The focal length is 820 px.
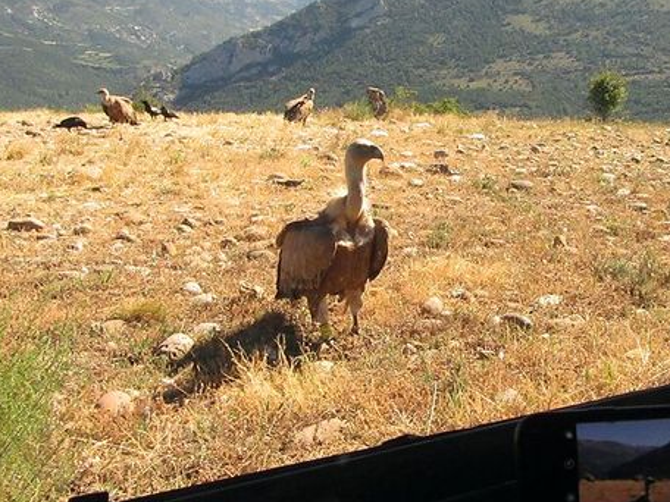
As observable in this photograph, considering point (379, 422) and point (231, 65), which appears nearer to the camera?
point (379, 422)

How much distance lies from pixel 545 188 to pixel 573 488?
920 cm

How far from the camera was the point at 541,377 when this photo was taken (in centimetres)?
432

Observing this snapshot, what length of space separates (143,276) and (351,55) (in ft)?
120

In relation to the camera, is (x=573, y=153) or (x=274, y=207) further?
(x=573, y=153)

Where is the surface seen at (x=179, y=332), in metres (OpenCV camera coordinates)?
(-0.96, 0.51, 5.38)

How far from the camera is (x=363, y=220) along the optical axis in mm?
5757

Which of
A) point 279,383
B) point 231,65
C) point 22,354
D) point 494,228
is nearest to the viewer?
point 22,354

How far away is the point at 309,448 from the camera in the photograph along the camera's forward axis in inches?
146

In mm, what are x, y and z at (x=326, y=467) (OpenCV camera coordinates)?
(-13, 444, 1721)

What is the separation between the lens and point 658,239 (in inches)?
303

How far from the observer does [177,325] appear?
554cm

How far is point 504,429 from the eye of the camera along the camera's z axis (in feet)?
6.18

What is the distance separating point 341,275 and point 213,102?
3080 centimetres

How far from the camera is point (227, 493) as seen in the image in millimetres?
1649

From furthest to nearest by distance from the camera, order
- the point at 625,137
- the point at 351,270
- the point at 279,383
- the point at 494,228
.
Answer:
the point at 625,137 > the point at 494,228 > the point at 351,270 > the point at 279,383

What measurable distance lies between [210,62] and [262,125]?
30.7 m

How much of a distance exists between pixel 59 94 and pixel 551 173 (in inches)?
777

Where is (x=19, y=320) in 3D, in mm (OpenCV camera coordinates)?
(-1888, 415, 5298)

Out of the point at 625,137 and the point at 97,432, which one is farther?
the point at 625,137

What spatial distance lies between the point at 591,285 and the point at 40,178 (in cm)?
665

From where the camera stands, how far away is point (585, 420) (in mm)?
1199

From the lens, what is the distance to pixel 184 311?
19.2 feet
